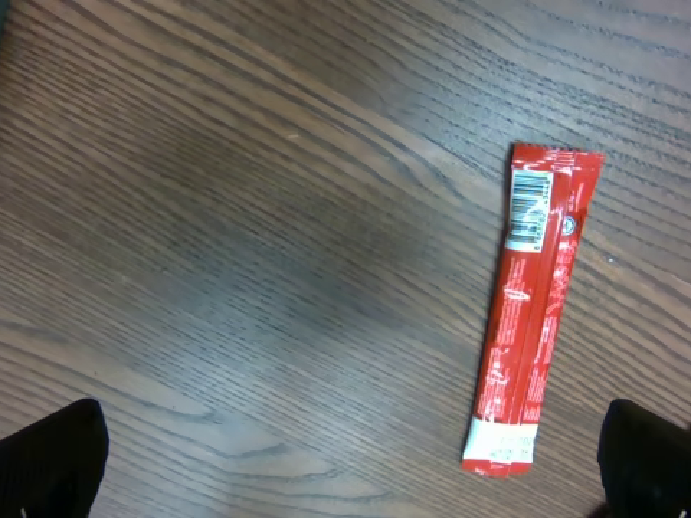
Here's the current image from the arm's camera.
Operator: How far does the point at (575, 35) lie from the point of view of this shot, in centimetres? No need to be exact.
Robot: 18 cm
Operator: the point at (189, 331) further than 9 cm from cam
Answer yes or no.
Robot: Yes
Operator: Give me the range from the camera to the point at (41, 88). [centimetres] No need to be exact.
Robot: 19 cm
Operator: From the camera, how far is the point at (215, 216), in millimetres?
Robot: 204 mm
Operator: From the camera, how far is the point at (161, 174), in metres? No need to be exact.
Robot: 0.20 m
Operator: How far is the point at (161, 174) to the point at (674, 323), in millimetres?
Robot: 236 mm
